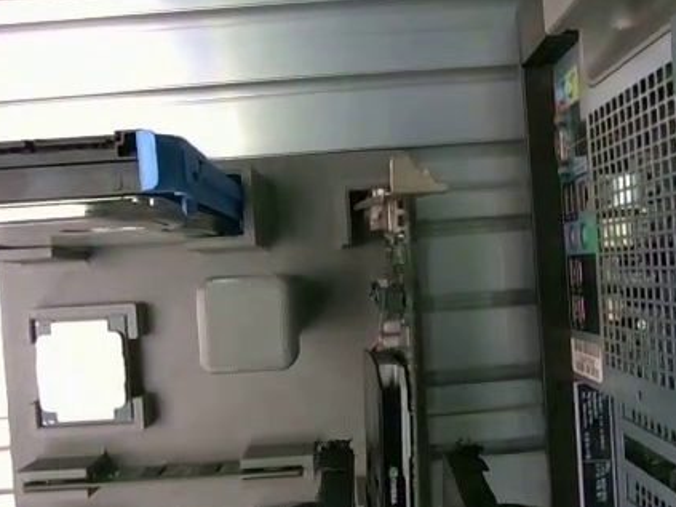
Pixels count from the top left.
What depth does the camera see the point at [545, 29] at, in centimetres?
27.8
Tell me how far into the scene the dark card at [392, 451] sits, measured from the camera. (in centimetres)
24.9
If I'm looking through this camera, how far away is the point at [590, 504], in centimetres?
30.9
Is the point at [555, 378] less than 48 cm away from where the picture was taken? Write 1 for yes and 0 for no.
1
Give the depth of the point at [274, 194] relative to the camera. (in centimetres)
32.9
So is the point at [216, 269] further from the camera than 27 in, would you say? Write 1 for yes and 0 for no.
0
